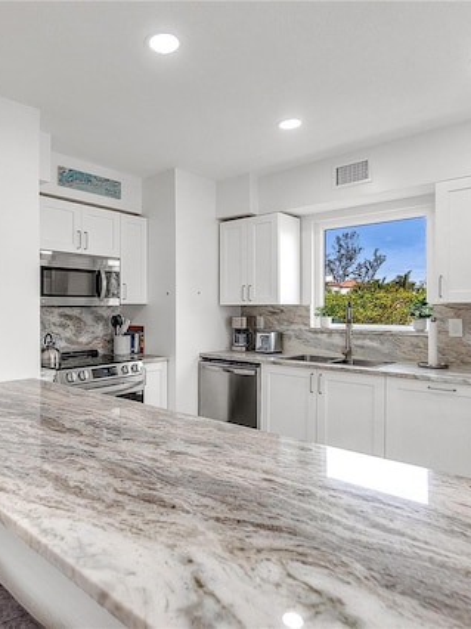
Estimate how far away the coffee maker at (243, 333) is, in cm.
427.3
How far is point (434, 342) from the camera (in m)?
3.049
